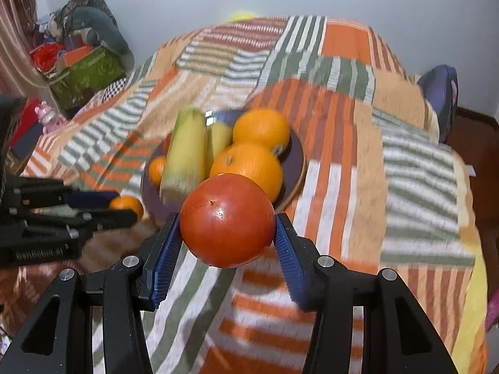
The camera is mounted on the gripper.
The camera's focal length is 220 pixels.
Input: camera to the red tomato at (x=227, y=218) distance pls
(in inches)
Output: about 3.8 inches
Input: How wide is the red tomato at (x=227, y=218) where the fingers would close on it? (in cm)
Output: about 4.7 centimeters
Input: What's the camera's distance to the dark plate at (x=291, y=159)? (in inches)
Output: about 8.9 inches
